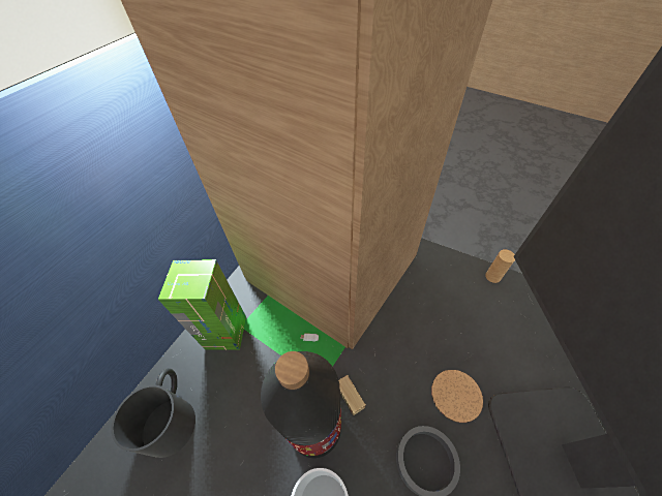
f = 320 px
Between the coaster at 457,396 and the cylinder at 500,266, which is nearer the lens?
coaster
How far is the block at 351,396 from where the picture was taken in cm? Number only.
54.6
Give the depth of the box at 204,304 relative to the camera. Use cm. Number only.
47.8
